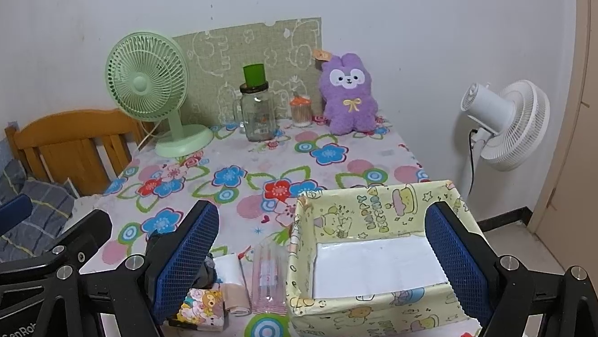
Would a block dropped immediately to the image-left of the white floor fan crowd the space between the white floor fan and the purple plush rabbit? yes
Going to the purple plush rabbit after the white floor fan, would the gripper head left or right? left
